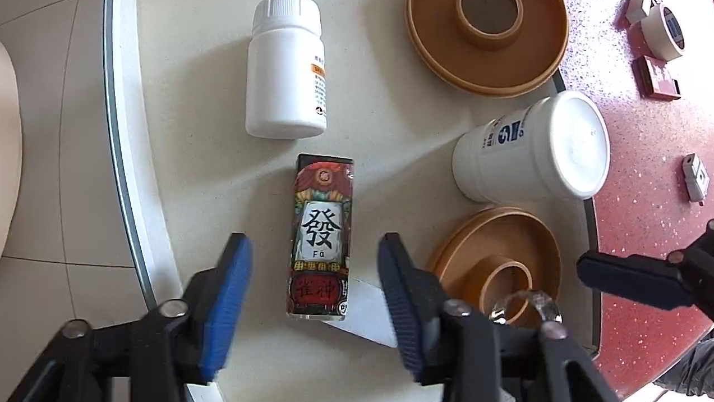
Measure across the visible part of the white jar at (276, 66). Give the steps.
True size ≈ 3.1 cm
Edge pixels: (247, 66), (324, 66)
Size in pixels = 324 - 247 = 77 px
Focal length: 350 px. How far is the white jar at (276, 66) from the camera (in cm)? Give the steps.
Distance from the camera = focal length × true size / size in pixels = 350 × 3.1 / 77 = 14.1 cm
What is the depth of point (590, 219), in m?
0.133
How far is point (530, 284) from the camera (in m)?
0.141
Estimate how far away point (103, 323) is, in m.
0.664
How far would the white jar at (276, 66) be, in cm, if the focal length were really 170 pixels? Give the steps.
Distance from the camera = focal length × true size / size in pixels = 170 × 3.1 / 77 = 6.8 cm
